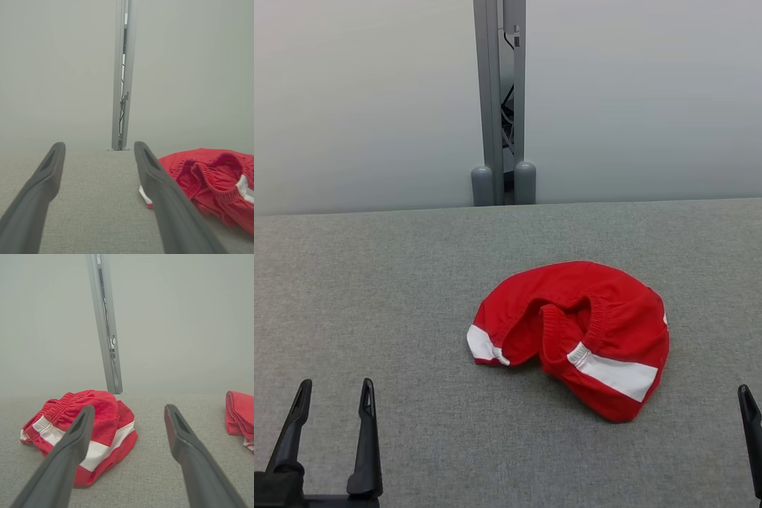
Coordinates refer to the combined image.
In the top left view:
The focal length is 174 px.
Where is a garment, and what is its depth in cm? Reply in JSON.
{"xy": [224, 187], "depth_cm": 22.8}
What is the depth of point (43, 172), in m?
0.081
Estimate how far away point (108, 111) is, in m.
0.743
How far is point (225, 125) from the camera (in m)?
0.787
